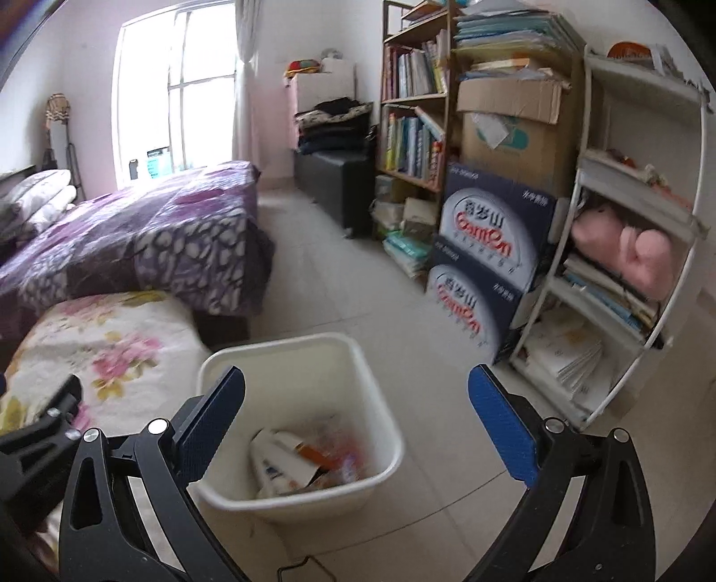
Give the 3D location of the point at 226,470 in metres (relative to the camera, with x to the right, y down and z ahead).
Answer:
(-0.169, 0.228, 0.270)

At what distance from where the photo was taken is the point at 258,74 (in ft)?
5.679

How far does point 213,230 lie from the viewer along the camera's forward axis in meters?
0.546

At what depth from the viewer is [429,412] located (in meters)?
0.566

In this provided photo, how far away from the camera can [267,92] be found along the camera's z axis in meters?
1.857

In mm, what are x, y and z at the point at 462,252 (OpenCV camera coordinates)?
(291, -111, 724)

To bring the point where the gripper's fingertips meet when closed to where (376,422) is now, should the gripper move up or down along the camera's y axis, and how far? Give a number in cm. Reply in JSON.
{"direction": "down", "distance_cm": 12.0}

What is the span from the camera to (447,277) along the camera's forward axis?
2.647 ft

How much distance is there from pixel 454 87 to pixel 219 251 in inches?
29.94

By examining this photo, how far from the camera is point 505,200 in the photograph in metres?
0.550

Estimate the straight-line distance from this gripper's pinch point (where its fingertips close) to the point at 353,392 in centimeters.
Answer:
28.4

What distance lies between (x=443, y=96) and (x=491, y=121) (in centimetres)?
22.0

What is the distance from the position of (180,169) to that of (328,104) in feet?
4.987

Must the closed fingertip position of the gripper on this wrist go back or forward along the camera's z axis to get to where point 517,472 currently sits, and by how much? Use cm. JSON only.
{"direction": "back", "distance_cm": 6.9}

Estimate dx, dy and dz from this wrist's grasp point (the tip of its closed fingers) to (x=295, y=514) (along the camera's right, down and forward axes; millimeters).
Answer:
(-86, 265, 149)

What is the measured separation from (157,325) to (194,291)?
158 mm

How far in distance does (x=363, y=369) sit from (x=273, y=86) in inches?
100.00

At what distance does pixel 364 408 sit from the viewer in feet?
1.149

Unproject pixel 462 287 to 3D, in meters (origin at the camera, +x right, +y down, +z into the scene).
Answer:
(0.297, -0.014, 0.746)

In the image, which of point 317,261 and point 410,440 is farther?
point 317,261

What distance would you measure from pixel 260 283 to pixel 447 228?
549 mm

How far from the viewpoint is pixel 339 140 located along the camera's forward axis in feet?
5.213

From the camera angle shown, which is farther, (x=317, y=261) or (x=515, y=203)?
(x=317, y=261)

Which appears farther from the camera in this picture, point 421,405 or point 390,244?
point 390,244

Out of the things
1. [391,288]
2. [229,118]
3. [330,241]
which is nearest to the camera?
[391,288]

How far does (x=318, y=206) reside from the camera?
1817 mm

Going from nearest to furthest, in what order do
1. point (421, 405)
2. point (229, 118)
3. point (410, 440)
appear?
point (410, 440) < point (421, 405) < point (229, 118)
